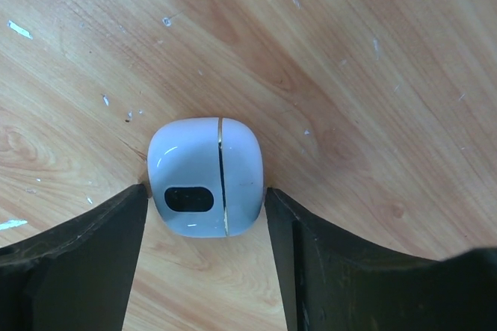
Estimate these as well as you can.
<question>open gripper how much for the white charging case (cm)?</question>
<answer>Best guess: 4.5 centimetres.</answer>
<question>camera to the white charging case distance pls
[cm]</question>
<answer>Estimated at 12.3 centimetres.</answer>
